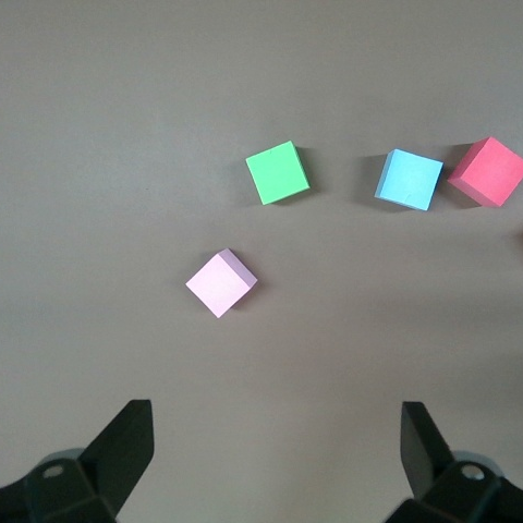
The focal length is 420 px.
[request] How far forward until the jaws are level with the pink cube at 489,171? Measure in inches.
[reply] ~13.9 in
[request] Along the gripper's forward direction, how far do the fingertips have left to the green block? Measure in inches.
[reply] ~14.3 in
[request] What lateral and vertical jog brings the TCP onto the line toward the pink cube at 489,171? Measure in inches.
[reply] right: 9.2 in, then up: 5.7 in
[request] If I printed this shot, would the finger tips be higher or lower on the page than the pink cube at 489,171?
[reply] lower
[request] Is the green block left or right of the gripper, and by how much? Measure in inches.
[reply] left: 0.9 in
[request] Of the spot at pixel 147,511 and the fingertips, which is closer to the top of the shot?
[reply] the fingertips
